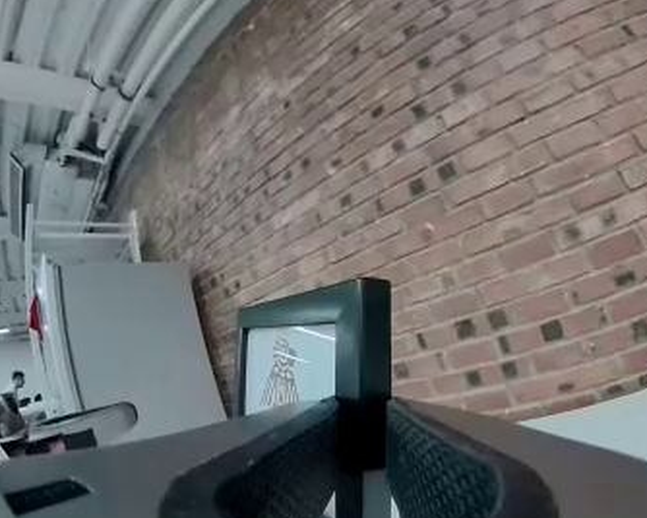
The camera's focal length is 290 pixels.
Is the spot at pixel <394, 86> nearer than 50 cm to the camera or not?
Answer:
No.
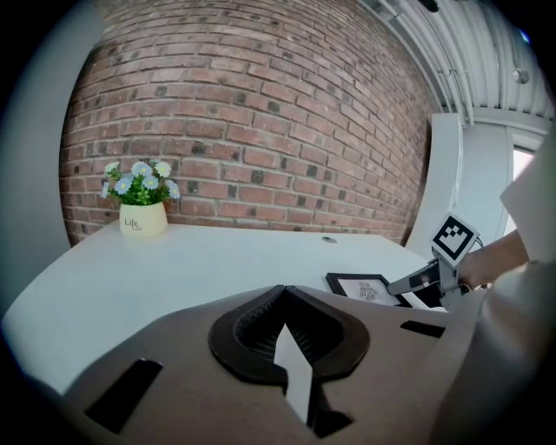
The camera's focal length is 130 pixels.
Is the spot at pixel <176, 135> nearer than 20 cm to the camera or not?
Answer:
No.
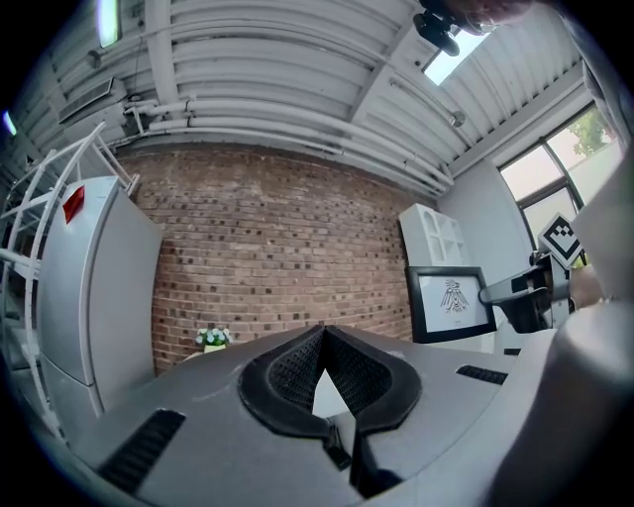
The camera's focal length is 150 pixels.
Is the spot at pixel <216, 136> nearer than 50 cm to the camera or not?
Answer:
No.
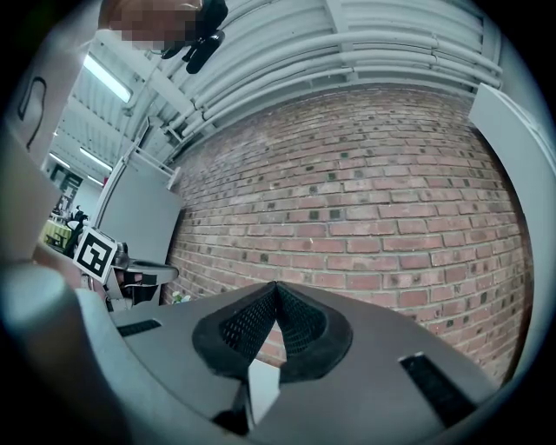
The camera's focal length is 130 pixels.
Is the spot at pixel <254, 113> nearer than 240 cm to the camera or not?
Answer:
Yes.
